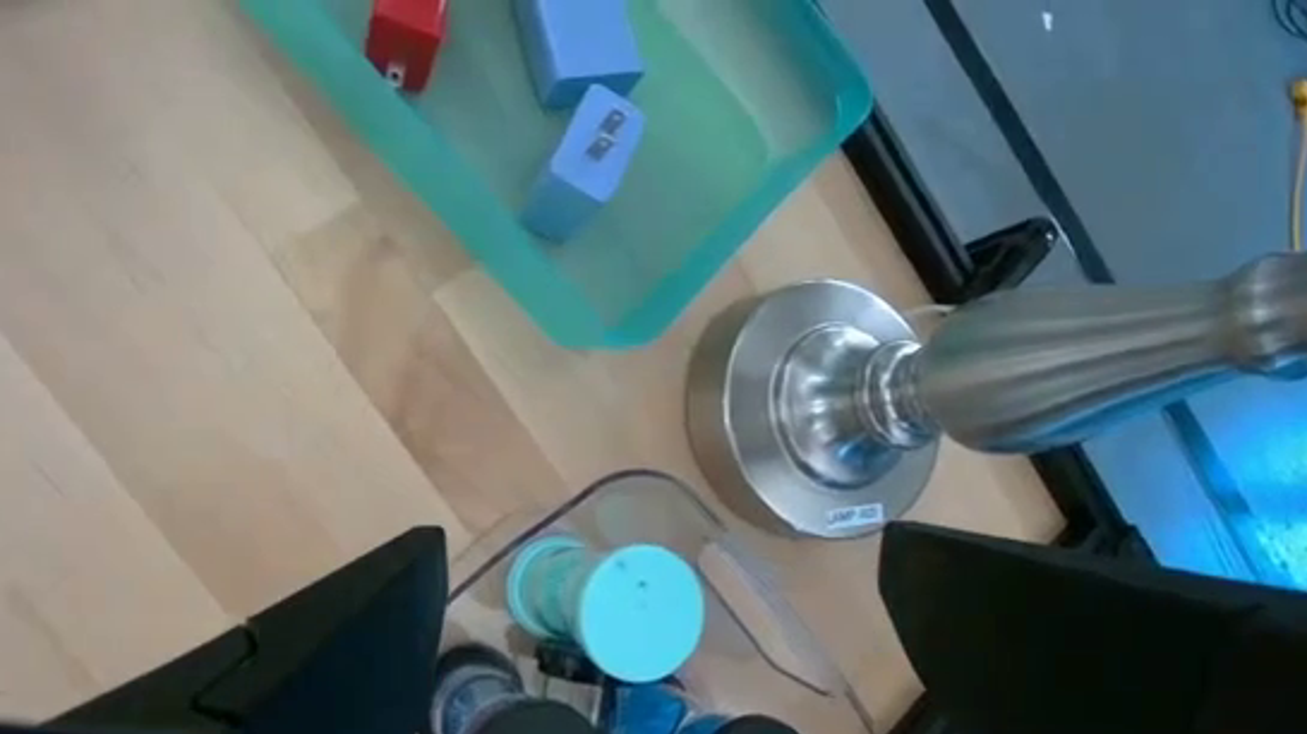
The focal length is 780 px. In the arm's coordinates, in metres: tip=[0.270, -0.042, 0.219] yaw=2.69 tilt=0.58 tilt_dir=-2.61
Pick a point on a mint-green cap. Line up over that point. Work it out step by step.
Mint-green cap: at (641, 610)
Spot straight below the gripper: (436, 532)
Error right in the picture ≈ 0.052 m
Error up in the picture ≈ -0.023 m
Picture right, in the arm's axes = (cos(yaw), sin(yaw)) = (cos(2.69), sin(2.69)) = (-0.900, 0.436)
Picture up, in the arm's axes = (-sin(yaw), cos(yaw)) = (-0.436, -0.900)
Move = error right · picture right + error up · picture up = 0.052 · (-0.900, 0.436) + (-0.023) · (-0.436, -0.900) = (-0.037, 0.043) m
Target = tip + move = (0.270, -0.042) + (-0.037, 0.043) = (0.233, 0.001) m
Length of the move = √((-0.037)² + 0.043²) = 0.057 m
Lined up before moving (within 0.02 m)? 0.057 ≥ 0.02, so no
